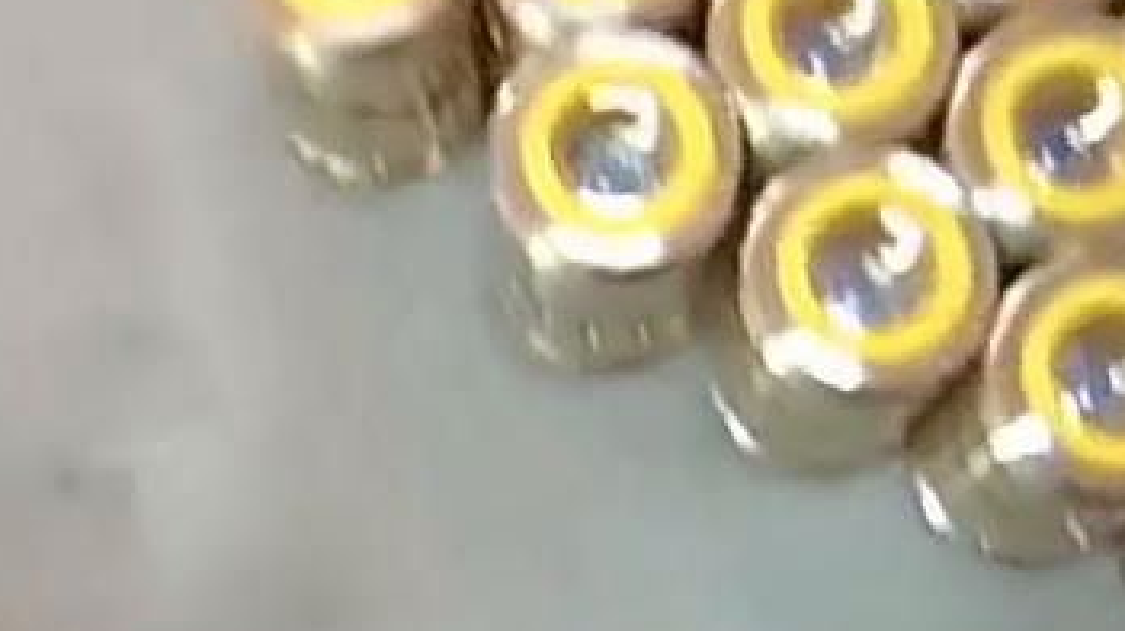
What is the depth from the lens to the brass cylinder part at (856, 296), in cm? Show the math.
Edge pixels: (854, 158), (854, 475)
Real span across the line of sight: about 5.6 cm
Apparent span = 475 - 158 = 317 px
Focal length: about 1980 px
Depth = focal length * real span / apparent span = 1980 * 5.6 / 317 = 35.0 cm
